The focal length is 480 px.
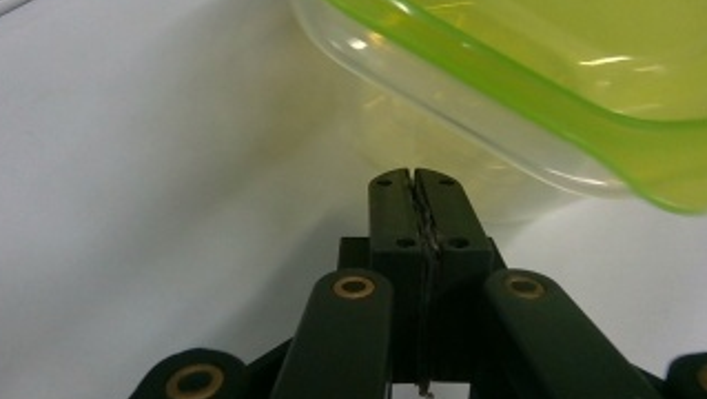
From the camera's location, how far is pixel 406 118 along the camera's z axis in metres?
0.124

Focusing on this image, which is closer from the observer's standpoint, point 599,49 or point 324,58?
point 324,58

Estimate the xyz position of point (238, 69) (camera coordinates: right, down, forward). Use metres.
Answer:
(-0.032, -0.036, 0.133)

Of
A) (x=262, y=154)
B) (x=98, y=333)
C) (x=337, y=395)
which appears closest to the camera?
(x=337, y=395)

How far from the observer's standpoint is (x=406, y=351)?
0.253ft

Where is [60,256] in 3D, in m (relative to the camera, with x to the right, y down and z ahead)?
(-0.064, 0.012, 0.107)

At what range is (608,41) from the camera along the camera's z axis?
0.166 meters

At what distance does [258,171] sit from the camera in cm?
12.1

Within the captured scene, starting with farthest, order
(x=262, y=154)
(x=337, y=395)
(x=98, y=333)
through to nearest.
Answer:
(x=262, y=154)
(x=98, y=333)
(x=337, y=395)

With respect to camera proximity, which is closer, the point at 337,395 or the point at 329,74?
the point at 337,395

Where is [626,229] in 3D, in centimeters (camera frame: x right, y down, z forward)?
(7.2, 0.8, 12.5)

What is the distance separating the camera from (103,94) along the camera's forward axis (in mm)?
125

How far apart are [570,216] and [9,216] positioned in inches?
5.19

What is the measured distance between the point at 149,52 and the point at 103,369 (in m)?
0.082

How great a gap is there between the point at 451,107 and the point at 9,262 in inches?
4.24

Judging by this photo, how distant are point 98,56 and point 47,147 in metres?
0.029

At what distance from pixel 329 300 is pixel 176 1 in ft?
0.371

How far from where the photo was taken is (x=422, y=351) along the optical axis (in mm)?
77

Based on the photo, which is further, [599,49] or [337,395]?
[599,49]

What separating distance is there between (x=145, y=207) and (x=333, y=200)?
4.4 centimetres

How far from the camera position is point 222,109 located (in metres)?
0.127

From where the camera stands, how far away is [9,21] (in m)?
0.131

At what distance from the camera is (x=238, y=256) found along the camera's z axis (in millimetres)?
111
